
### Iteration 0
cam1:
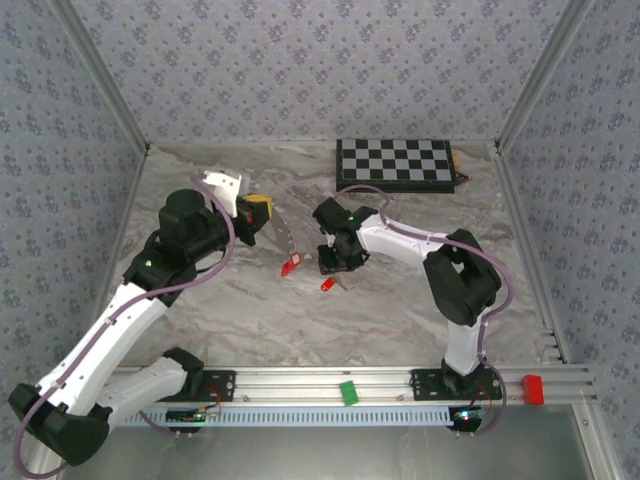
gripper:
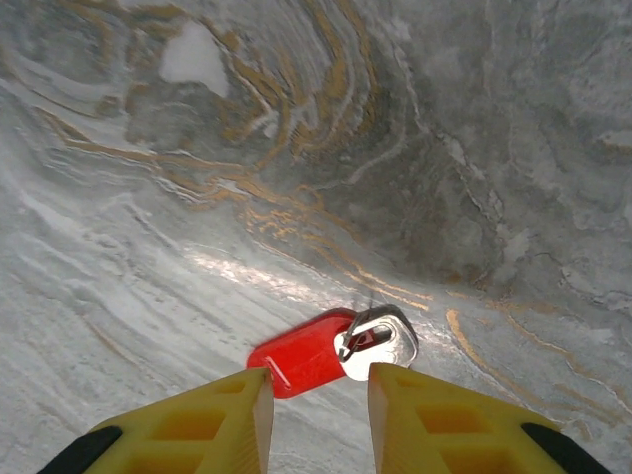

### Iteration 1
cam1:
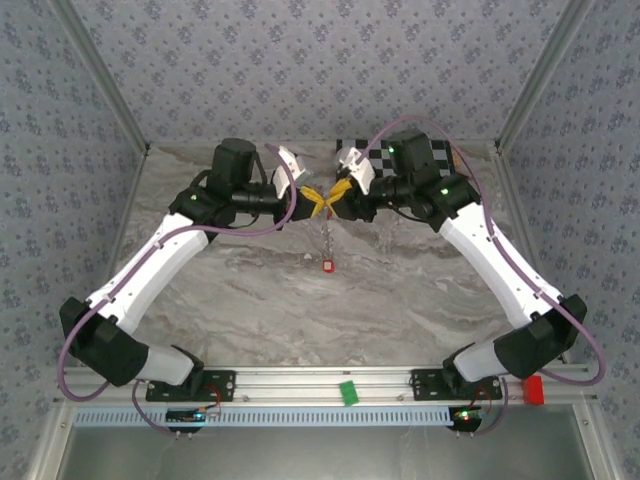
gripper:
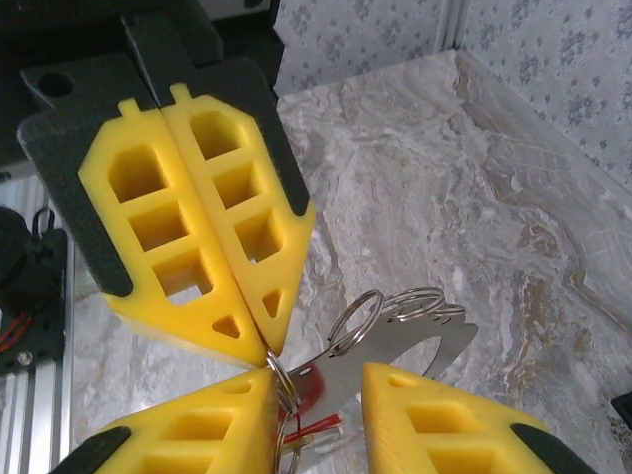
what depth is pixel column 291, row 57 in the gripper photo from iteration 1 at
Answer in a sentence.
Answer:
By my estimate, pixel column 291, row 57 in the gripper photo from iteration 1 is 705 millimeters from the camera.
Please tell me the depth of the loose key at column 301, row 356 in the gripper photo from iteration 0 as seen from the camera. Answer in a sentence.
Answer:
The camera sees the loose key at column 301, row 356 in the gripper photo from iteration 0 at a depth of 132 millimeters.
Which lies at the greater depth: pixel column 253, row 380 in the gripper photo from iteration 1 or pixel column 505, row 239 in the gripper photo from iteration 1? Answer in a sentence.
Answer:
Measured from the camera, the farther of pixel column 253, row 380 in the gripper photo from iteration 1 and pixel column 505, row 239 in the gripper photo from iteration 1 is pixel column 505, row 239 in the gripper photo from iteration 1.
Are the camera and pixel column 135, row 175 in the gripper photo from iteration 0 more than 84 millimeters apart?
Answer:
Yes.
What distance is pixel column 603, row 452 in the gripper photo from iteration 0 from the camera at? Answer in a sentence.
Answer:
The camera sees pixel column 603, row 452 in the gripper photo from iteration 0 at a depth of 122 millimeters.
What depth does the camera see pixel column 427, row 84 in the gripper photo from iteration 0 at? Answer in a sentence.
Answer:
In camera coordinates, pixel column 427, row 84 in the gripper photo from iteration 0 has a depth of 100 millimeters.
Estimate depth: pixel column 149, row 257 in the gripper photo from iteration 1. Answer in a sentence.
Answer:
Looking through the camera, pixel column 149, row 257 in the gripper photo from iteration 1 is about 80 millimeters away.
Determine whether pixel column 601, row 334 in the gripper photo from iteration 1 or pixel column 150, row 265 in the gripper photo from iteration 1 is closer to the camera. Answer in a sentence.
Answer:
From the camera's viewpoint, the closer of pixel column 601, row 334 in the gripper photo from iteration 1 and pixel column 150, row 265 in the gripper photo from iteration 1 is pixel column 150, row 265 in the gripper photo from iteration 1.
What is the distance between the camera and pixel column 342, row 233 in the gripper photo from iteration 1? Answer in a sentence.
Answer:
The camera sees pixel column 342, row 233 in the gripper photo from iteration 1 at a depth of 512 millimeters.
